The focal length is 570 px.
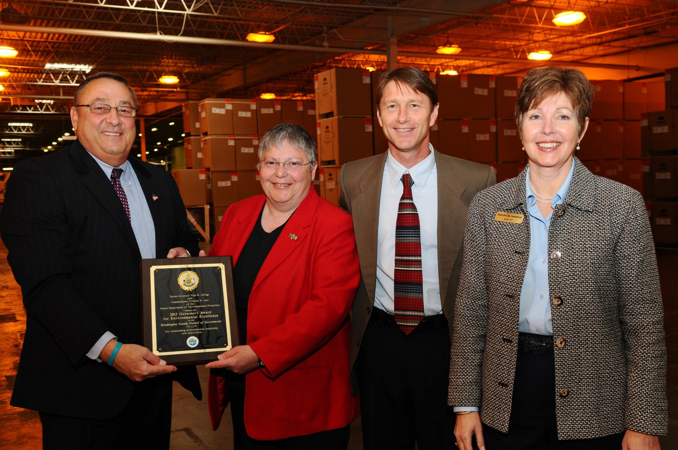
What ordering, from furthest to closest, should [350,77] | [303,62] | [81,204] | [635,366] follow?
[303,62]
[350,77]
[81,204]
[635,366]

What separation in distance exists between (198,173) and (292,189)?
969 centimetres

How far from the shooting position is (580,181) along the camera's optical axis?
1.57m

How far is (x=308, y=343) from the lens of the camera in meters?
1.85

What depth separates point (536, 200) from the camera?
64.7 inches

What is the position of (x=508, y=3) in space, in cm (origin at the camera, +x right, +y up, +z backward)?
(272, 356, -910)

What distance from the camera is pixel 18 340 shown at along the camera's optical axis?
19.0ft

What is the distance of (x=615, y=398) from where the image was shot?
4.94 ft

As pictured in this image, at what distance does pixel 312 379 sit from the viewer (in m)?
1.95

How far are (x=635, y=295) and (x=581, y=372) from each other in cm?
24

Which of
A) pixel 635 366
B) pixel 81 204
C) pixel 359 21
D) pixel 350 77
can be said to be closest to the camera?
pixel 635 366

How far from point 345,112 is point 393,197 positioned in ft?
18.0

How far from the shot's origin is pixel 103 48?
14.5m

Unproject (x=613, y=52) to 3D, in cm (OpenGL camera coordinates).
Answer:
(791, 496, -1631)

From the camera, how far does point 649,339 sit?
1.45m

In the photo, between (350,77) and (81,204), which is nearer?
(81,204)

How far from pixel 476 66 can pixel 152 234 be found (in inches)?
680

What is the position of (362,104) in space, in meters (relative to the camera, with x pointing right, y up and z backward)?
(0.32, 1.62, -7.58)

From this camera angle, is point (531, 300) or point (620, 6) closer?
point (531, 300)

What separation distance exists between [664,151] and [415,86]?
9280 millimetres

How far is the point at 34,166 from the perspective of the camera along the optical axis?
1.82m

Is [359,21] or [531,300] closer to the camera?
[531,300]

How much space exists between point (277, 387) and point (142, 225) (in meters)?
0.75
